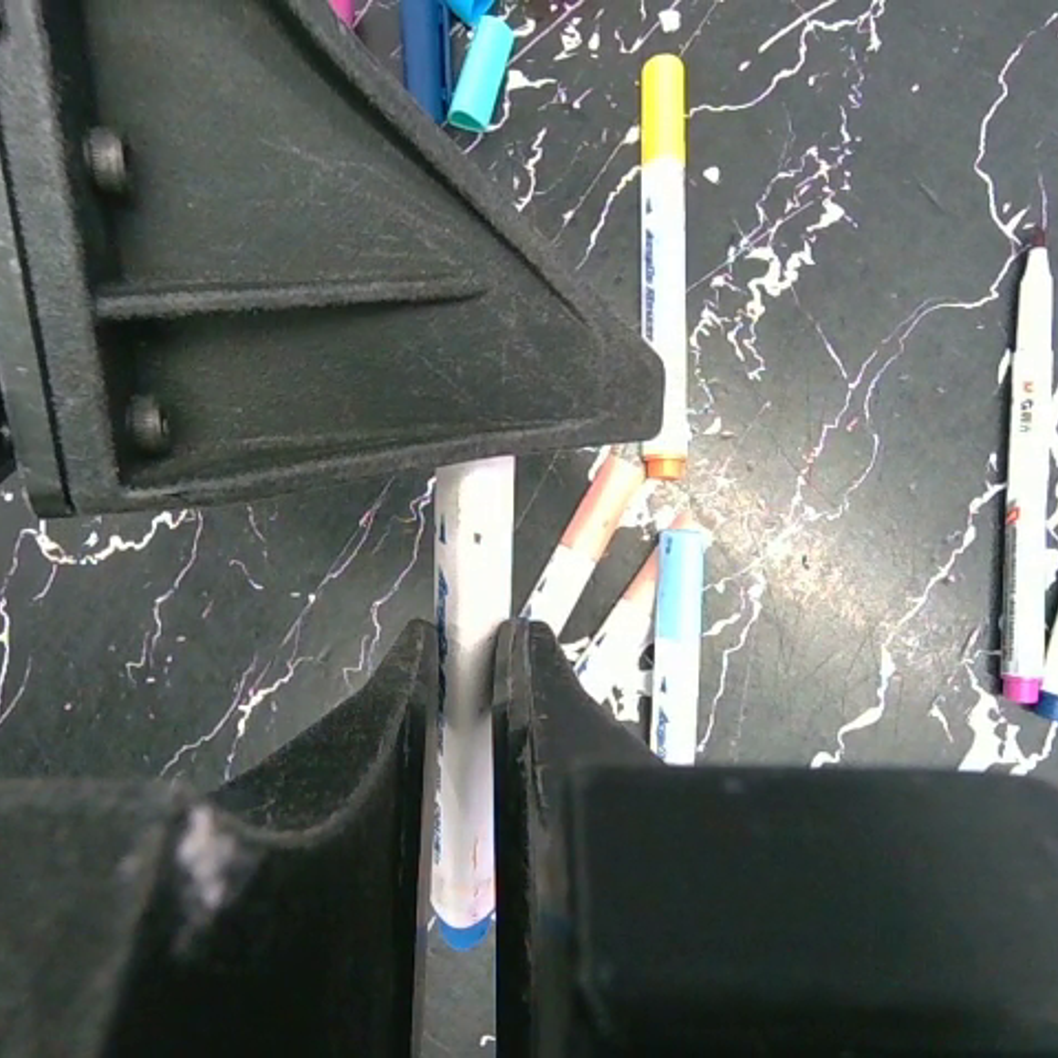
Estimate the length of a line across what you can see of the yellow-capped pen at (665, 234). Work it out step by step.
True size ≈ 12.2 cm
Edge pixels: (665, 56), (665, 479)
Size in pixels = 479 - 56 = 423 px
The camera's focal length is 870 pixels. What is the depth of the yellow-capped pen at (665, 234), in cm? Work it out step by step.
Depth = focal length · true size / size in pixels = 870 · 12.2 / 423 = 25.1 cm
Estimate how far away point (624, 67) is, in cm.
25.9
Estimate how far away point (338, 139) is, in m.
0.107
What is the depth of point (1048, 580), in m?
0.250
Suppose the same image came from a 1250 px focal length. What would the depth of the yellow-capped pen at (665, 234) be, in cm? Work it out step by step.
Depth = focal length · true size / size in pixels = 1250 · 12.2 / 423 = 36.1 cm
